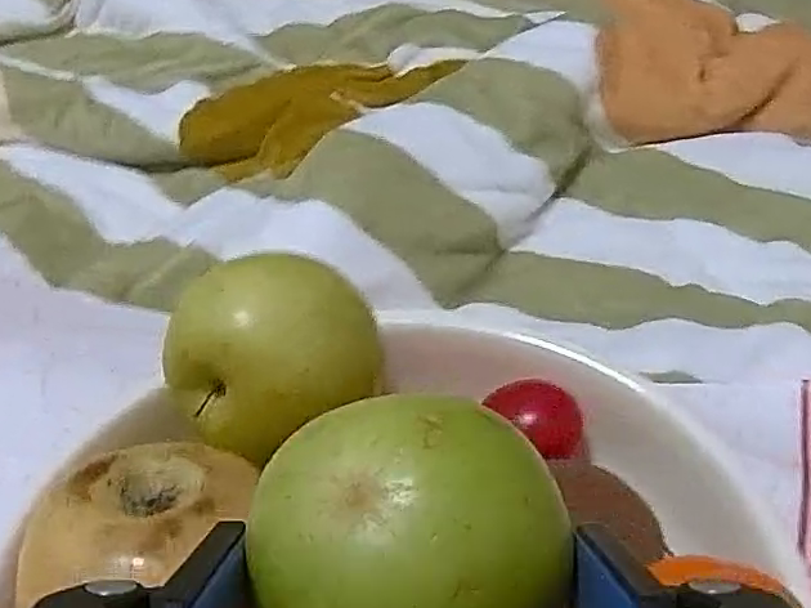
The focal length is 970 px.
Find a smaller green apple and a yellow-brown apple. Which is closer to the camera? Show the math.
Smaller green apple: pixel (273, 354), depth ≈ 22.1 cm
Yellow-brown apple: pixel (135, 509), depth ≈ 19.1 cm
Depths: 19.1 < 22.1
Closer: yellow-brown apple
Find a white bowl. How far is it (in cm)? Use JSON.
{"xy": [650, 399], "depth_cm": 25.0}
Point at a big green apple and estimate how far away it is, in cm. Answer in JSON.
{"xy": [412, 554], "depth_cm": 11.9}
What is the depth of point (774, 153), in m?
0.695
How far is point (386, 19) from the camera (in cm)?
82.2
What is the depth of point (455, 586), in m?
0.118
